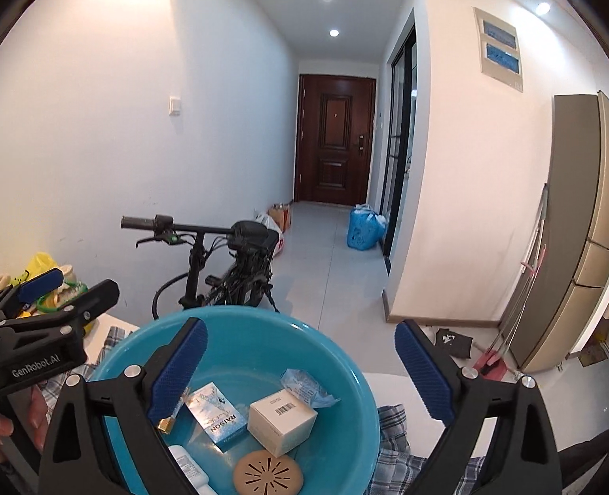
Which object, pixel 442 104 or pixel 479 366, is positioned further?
pixel 479 366

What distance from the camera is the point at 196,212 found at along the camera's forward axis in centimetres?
136.5

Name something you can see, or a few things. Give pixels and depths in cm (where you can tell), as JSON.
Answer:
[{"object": "cream box", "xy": [283, 417], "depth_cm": 22.4}, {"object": "blue crinkly packet", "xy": [306, 386], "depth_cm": 26.3}, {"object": "white bottle", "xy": [190, 473]}, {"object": "tan round disc", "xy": [268, 473]}, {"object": "blue plastic basin", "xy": [237, 336], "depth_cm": 34.2}, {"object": "light blue RAISON box", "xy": [217, 415], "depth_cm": 25.1}]

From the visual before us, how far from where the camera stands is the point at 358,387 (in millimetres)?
239

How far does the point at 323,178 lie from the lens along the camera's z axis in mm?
3871

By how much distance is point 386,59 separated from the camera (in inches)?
87.05

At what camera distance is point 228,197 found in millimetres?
1764

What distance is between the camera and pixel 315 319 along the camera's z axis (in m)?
1.55

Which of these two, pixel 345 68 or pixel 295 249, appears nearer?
pixel 295 249

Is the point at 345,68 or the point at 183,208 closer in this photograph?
the point at 183,208

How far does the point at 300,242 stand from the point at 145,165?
191.6cm

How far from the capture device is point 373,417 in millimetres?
201

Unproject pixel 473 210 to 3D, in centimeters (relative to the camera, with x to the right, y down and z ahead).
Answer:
(96.1, -21.5, 113.7)

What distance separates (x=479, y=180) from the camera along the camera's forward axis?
1.06m

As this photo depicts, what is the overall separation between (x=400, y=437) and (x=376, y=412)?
0.09 m

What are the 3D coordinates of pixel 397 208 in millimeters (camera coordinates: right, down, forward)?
(896, -382, 2222)

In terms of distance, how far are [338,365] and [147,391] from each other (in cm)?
25.1

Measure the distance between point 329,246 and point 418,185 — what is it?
145.2 centimetres
